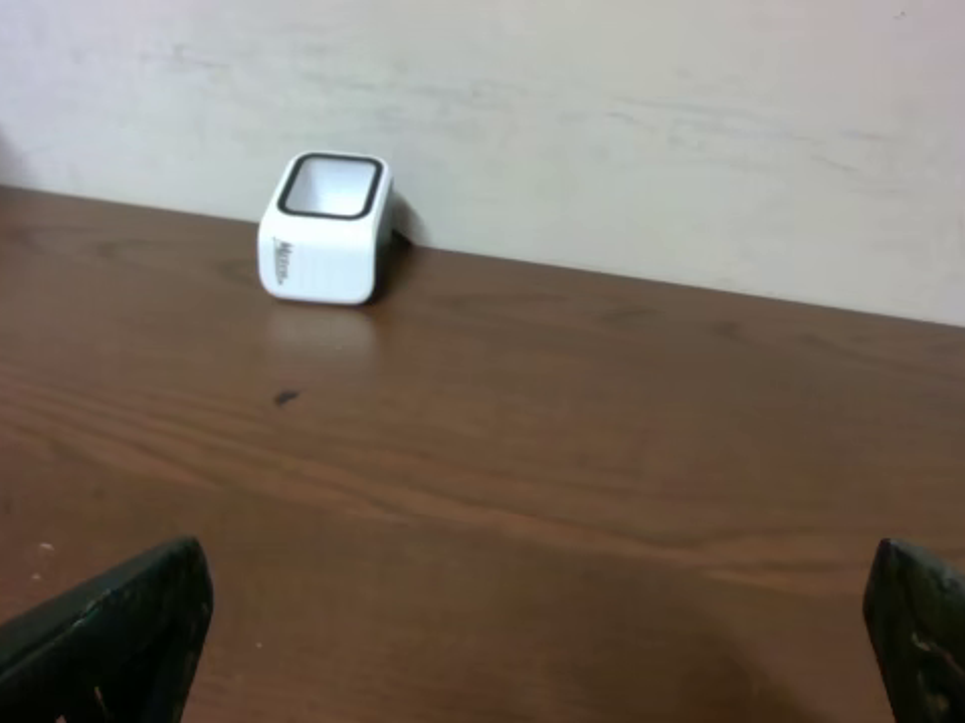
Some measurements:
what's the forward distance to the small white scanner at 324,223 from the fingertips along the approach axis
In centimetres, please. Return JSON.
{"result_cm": 40.8}

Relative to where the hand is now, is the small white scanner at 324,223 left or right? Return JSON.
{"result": "left"}

